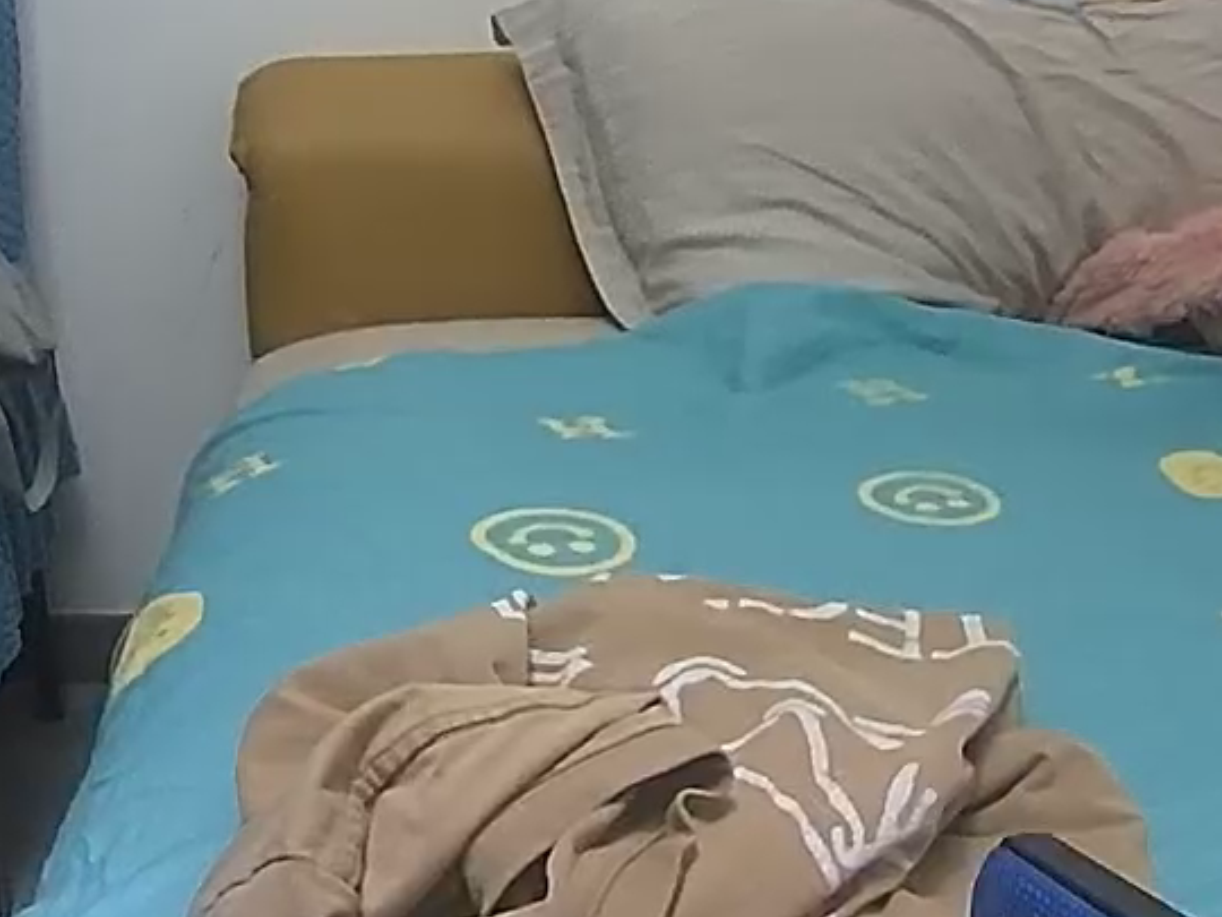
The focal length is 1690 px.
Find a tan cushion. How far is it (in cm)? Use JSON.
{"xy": [399, 198], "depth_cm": 128.1}
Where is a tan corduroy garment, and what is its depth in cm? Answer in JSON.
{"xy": [625, 850], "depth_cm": 42.3}
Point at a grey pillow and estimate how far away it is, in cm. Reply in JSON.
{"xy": [738, 125], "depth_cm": 120.7}
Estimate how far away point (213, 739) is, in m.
0.65
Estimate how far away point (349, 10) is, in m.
1.40
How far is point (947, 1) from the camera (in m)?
1.26
